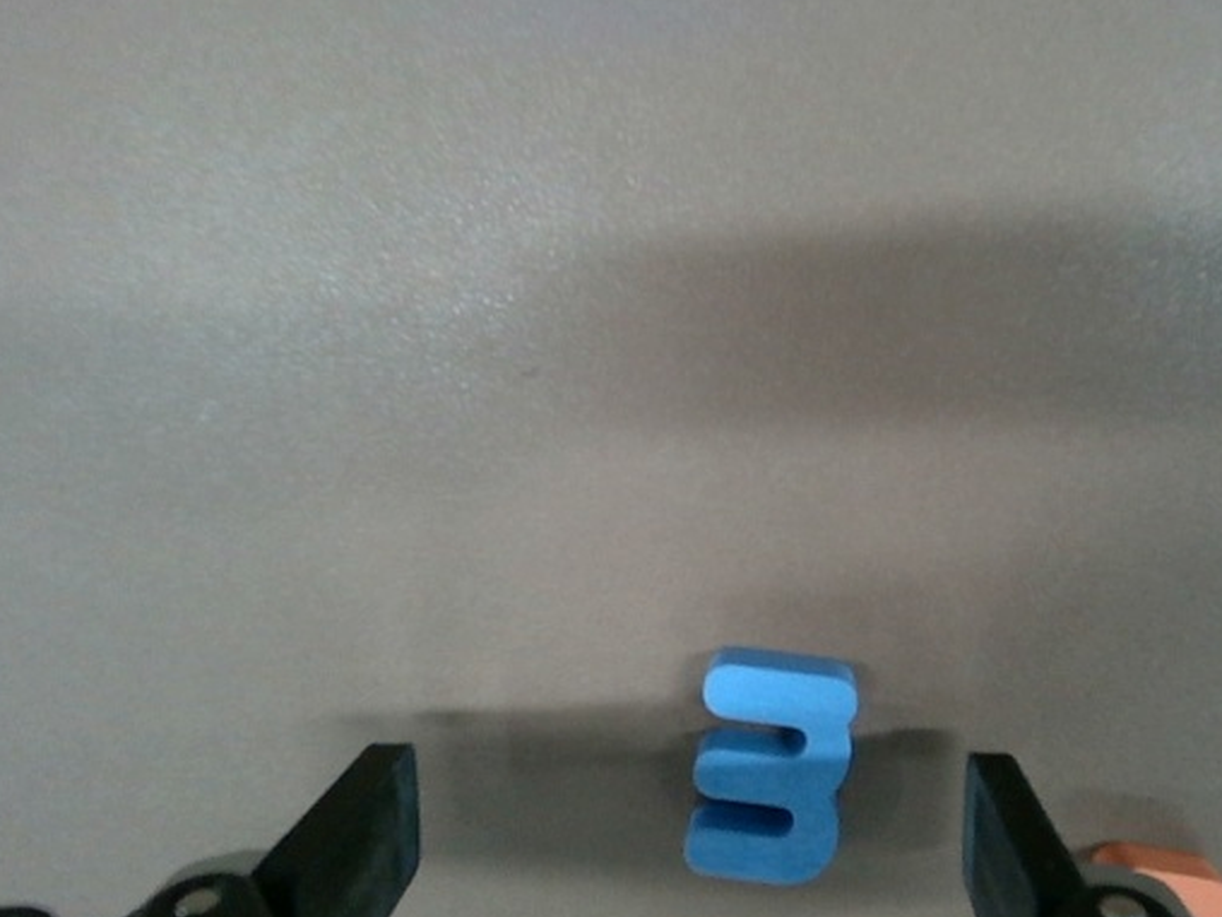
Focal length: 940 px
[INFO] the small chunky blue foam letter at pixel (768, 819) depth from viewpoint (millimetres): 154
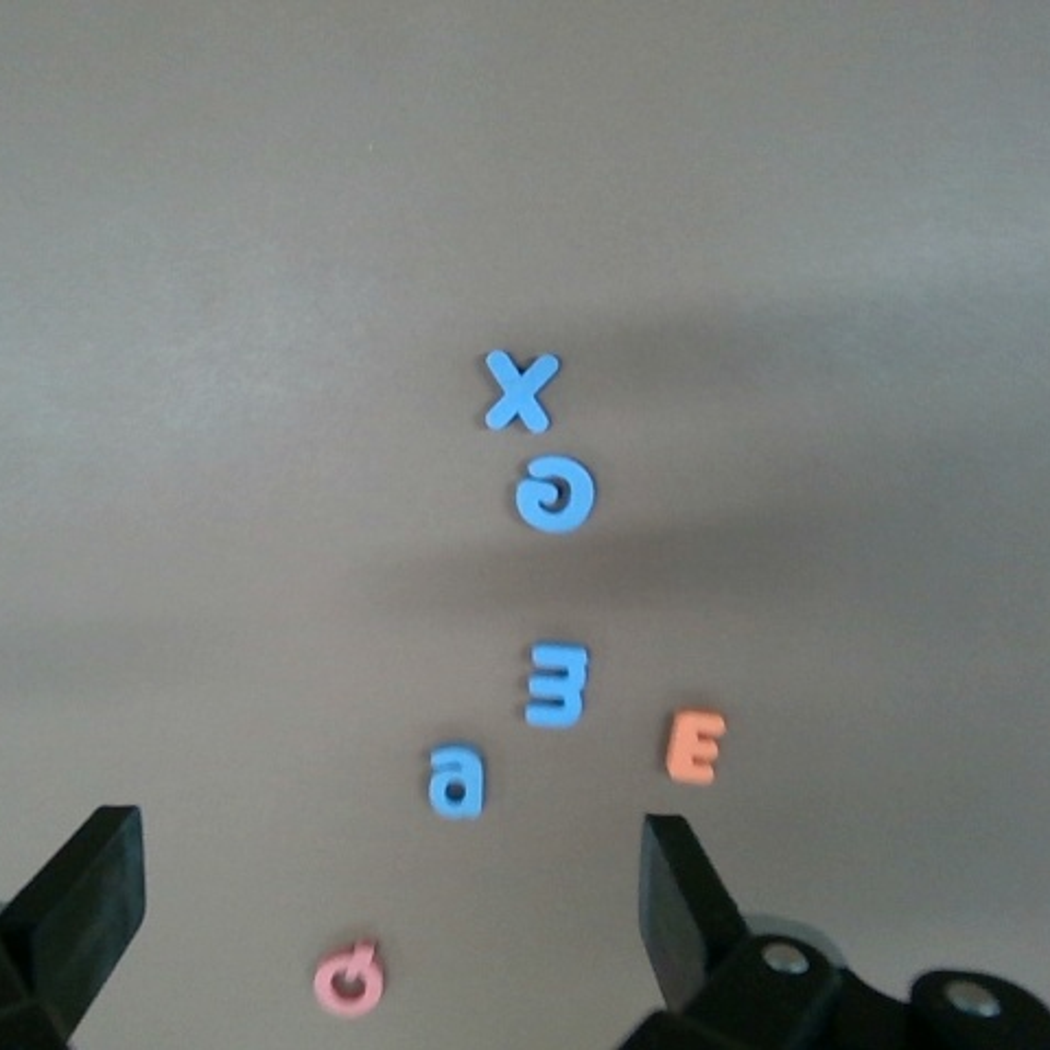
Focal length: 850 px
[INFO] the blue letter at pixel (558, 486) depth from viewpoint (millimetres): 368
